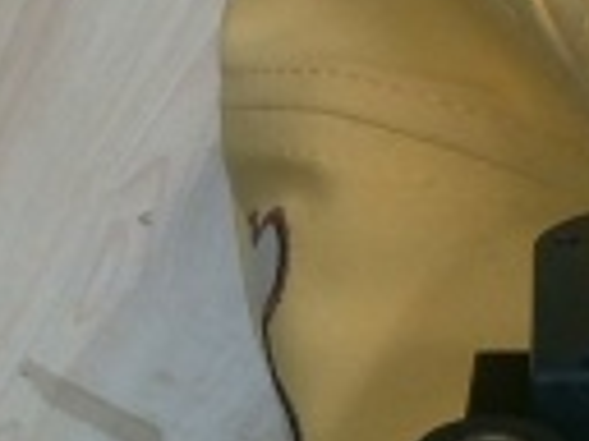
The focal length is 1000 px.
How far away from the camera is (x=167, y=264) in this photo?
35.4 centimetres

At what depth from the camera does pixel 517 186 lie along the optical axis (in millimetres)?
138

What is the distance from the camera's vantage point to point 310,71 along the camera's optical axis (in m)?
0.153

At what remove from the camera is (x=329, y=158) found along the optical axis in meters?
0.152

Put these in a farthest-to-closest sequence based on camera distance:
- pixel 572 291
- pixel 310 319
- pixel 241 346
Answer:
pixel 241 346 → pixel 310 319 → pixel 572 291

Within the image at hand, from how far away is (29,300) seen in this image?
36.7 centimetres

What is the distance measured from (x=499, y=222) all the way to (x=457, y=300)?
13mm

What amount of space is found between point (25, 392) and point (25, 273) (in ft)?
0.131

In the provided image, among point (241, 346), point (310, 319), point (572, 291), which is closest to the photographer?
point (572, 291)

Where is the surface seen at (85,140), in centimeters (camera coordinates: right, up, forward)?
(-6.7, 2.7, 36.8)

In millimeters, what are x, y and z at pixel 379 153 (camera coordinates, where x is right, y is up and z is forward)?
(13, 10, 148)

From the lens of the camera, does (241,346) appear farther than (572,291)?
Yes

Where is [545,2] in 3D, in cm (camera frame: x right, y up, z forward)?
(2.6, 2.3, 10.1)

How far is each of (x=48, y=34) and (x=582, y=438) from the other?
12.87 inches

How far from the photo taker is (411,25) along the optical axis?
14.1 cm

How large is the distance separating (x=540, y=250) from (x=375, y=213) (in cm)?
4.9

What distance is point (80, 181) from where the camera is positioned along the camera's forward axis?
1.204 ft

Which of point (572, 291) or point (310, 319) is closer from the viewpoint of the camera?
point (572, 291)

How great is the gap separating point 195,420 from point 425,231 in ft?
0.703

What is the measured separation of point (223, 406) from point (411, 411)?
0.669 feet

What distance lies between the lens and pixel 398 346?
0.481 ft

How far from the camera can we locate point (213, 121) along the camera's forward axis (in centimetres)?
35.6
